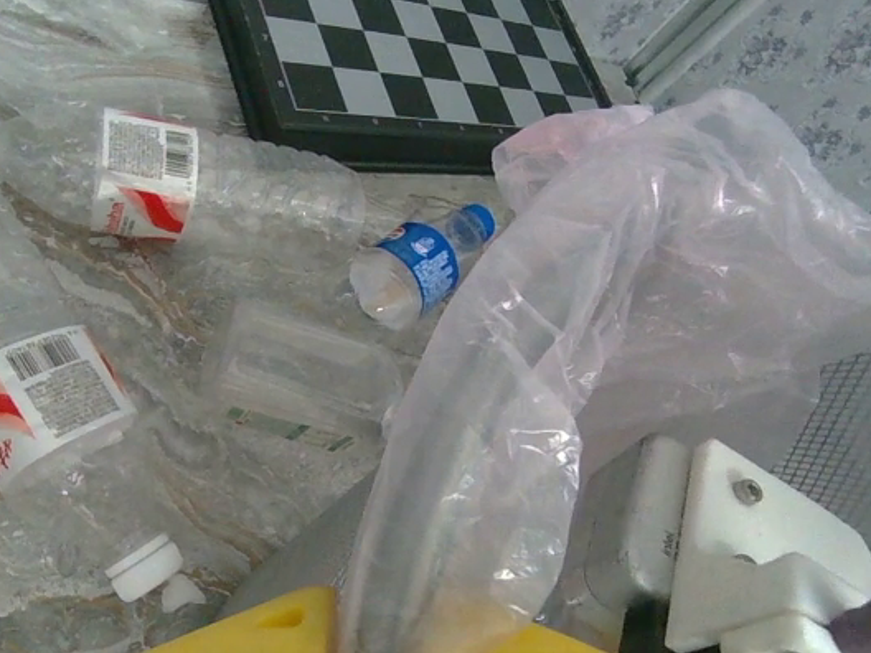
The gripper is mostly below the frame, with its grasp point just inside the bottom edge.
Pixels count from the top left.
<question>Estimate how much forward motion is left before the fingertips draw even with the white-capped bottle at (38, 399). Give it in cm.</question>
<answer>17.0</answer>
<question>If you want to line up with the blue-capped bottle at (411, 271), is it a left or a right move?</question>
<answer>right</answer>
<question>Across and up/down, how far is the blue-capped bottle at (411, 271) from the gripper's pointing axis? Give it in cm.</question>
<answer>2.8 right, 3.8 down</answer>
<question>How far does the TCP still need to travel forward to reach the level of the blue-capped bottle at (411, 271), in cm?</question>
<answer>31.3</answer>
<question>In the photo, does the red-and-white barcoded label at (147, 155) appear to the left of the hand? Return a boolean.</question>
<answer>True</answer>
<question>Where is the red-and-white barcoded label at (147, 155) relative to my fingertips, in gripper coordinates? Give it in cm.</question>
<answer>11.3 left, 3.3 up, 28.3 forward</answer>
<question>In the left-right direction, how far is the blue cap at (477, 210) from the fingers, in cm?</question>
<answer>8.1 right</answer>
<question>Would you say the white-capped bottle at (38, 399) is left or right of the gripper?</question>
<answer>left</answer>
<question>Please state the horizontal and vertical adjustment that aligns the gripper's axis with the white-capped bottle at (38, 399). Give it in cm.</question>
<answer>13.6 left, 5.2 down</answer>
